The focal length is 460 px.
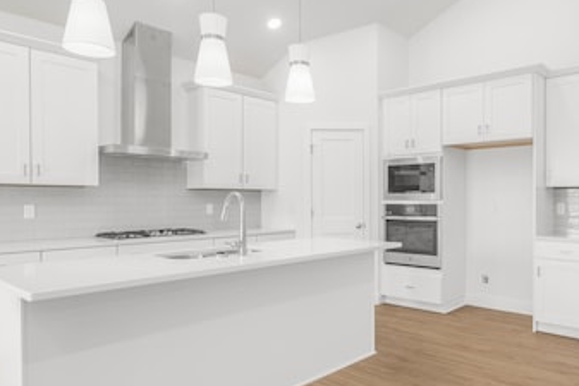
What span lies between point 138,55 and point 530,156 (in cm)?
419

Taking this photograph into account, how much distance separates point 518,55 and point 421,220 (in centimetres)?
215

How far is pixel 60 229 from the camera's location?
14.8ft

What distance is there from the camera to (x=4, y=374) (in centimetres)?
226

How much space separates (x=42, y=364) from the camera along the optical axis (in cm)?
212

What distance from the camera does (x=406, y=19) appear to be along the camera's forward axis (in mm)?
5570

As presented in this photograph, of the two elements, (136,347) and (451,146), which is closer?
(136,347)

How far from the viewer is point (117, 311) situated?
2.34 m

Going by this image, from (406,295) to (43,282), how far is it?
13.1ft

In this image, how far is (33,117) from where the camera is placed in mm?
4011

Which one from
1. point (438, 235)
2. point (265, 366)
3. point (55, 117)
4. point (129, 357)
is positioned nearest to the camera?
point (129, 357)

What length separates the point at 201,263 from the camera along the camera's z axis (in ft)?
8.71

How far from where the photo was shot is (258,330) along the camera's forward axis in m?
2.95

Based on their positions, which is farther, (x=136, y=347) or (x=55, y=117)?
(x=55, y=117)

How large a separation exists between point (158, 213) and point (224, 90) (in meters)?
1.57

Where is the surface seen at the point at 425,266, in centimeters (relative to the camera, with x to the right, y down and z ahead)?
(156, 84, 503)

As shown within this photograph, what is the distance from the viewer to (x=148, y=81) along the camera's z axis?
478 centimetres

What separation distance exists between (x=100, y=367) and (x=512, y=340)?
342cm

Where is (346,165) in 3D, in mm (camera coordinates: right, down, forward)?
(719, -325, 5530)

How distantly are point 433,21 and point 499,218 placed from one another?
2613 millimetres

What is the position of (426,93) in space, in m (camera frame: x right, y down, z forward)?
(1.58, -1.12, 5.07)

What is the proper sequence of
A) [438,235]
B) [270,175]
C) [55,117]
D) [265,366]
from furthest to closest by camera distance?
1. [270,175]
2. [438,235]
3. [55,117]
4. [265,366]

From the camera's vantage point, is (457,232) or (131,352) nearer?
(131,352)
